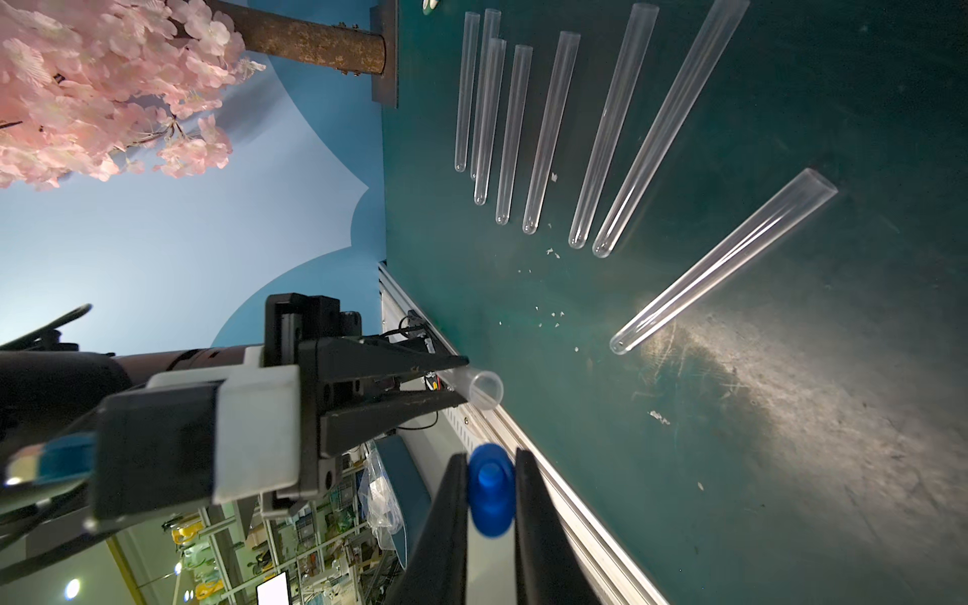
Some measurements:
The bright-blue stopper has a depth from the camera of 0.083 m.
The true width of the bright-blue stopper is 0.012 m.
